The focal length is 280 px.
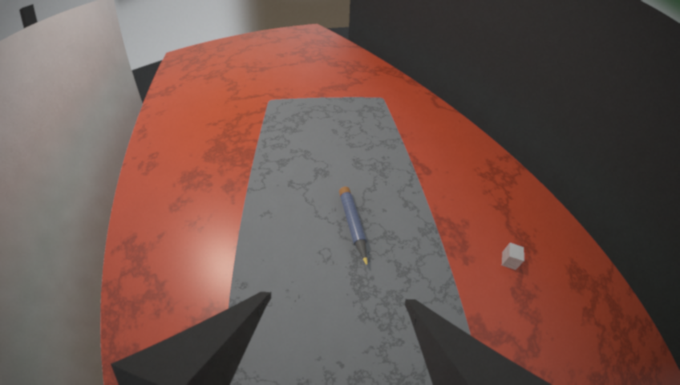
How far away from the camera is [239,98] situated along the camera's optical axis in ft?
1.854

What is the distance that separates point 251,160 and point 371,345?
0.313m

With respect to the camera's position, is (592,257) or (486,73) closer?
(592,257)

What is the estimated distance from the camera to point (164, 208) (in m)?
0.341

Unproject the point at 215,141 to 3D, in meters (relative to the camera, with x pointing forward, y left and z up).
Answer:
(0.451, 0.217, 0.089)

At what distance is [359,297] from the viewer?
0.886 feet

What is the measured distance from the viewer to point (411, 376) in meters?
0.212

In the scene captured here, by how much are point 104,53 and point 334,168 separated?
2.997 ft

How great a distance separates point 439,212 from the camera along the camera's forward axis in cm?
35.2

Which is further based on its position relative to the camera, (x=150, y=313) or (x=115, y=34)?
(x=115, y=34)

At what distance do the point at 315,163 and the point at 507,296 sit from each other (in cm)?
31.6

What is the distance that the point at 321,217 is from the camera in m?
0.341

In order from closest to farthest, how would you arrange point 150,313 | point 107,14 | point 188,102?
1. point 150,313
2. point 188,102
3. point 107,14

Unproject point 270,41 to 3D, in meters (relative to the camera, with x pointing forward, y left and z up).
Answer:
(0.896, 0.252, 0.549)

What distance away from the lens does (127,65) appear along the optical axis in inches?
33.11

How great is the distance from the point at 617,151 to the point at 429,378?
1.754 feet

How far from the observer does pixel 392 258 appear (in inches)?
11.93
